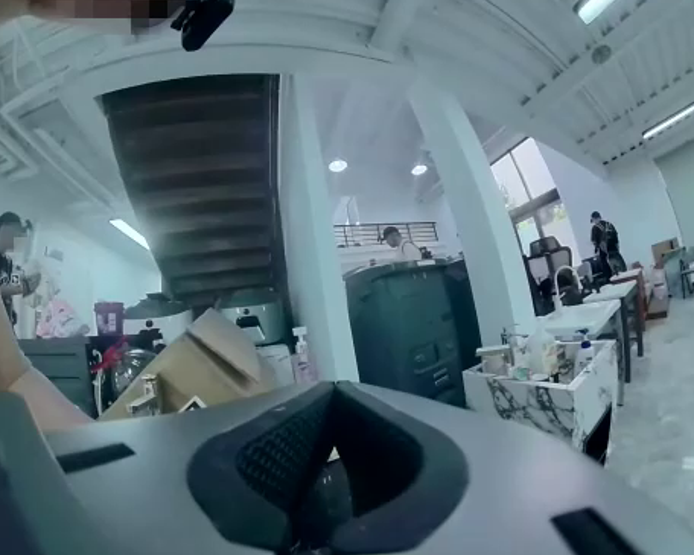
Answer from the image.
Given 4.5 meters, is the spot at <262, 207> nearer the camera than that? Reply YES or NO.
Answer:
YES
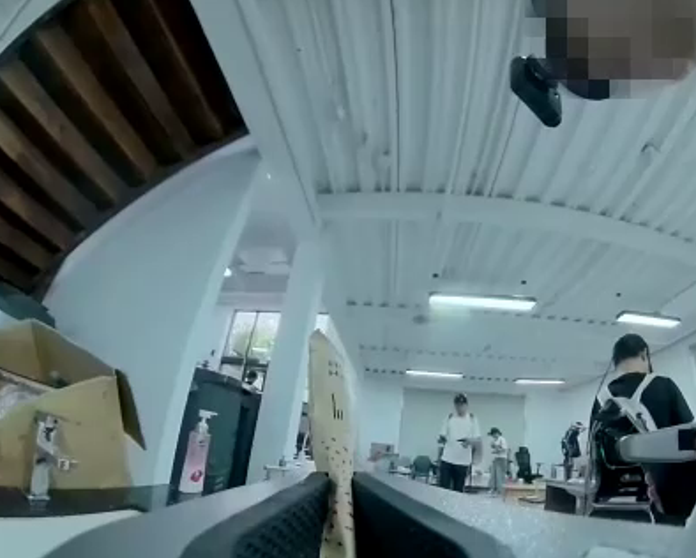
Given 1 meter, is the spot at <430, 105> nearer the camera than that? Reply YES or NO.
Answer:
NO
